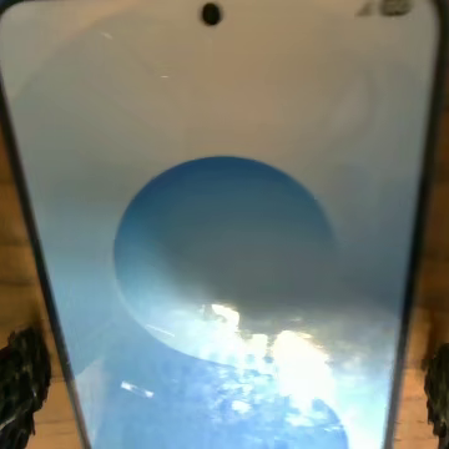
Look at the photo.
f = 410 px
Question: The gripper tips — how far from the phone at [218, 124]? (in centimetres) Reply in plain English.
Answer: I estimate 6 centimeters.

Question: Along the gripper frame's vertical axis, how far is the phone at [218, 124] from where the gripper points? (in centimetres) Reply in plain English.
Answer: Move the gripper 6 centimeters up.

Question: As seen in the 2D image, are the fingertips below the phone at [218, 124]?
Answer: Yes.

